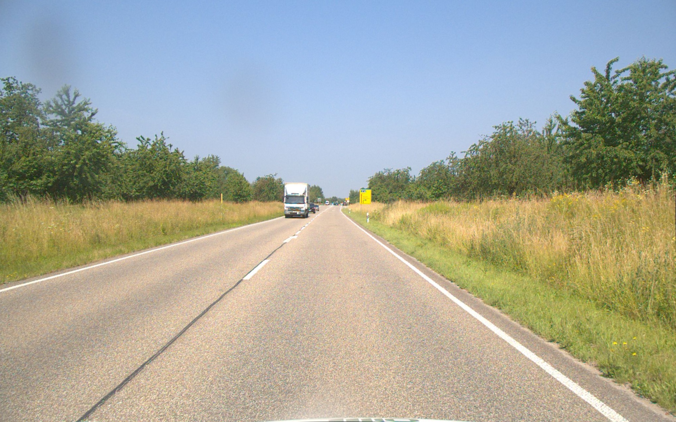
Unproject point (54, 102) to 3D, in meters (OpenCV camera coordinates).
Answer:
(-18.64, -6.47, 36.59)

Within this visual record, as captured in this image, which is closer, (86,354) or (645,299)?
(86,354)

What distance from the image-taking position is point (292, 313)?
8.05 meters

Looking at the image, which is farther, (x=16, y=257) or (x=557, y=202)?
(x=557, y=202)

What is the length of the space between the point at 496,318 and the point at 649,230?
4.18m

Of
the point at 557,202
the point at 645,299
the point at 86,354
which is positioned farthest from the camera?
the point at 557,202

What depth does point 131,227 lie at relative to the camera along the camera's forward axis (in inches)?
944

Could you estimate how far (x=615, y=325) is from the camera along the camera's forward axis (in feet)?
23.3

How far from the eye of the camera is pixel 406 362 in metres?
5.61

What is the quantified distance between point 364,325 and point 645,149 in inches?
975

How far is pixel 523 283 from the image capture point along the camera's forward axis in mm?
11426

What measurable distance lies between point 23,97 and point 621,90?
4747 cm

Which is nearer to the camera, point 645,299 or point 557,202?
point 645,299

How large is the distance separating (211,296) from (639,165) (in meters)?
25.8

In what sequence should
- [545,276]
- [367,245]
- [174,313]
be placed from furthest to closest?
[367,245]
[545,276]
[174,313]

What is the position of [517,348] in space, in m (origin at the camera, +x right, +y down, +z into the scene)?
(1.90, 1.47, 6.22)

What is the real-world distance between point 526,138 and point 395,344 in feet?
150

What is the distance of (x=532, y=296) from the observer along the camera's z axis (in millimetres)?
9146

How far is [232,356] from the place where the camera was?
18.9 feet

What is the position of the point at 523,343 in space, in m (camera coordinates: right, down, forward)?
(2.04, 1.47, 6.46)

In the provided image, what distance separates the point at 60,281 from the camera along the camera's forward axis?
36.0ft

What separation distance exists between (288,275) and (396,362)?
6967mm

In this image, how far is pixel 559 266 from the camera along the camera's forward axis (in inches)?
476
